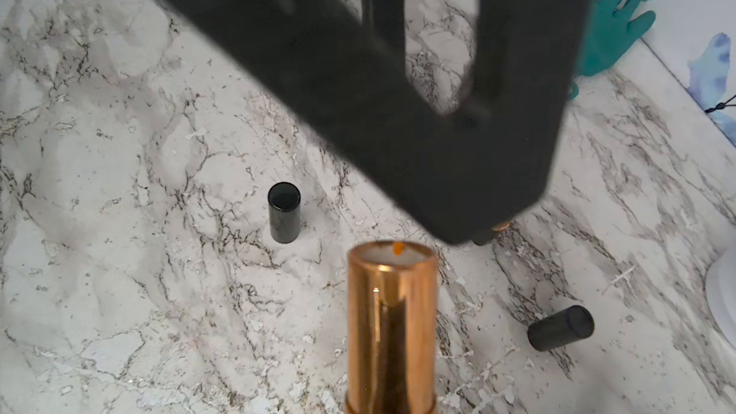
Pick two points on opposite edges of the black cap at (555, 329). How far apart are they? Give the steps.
Actual size ≈ 4.6 cm
Edge pixels: (528, 338), (592, 317)
Size in the image = √((592 − 528)² + (338 − 317)²) = 67 px
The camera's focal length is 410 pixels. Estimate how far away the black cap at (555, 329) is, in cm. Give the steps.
Depth = focal length × actual size ÷ size in the image = 410 × 4.6 ÷ 67 = 28.1 cm
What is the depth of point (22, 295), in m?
0.234
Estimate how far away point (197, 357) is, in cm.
24.0
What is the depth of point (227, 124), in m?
0.309
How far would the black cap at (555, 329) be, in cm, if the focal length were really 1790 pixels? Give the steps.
Depth = focal length × actual size ÷ size in the image = 1790 × 4.6 ÷ 67 = 122.9 cm
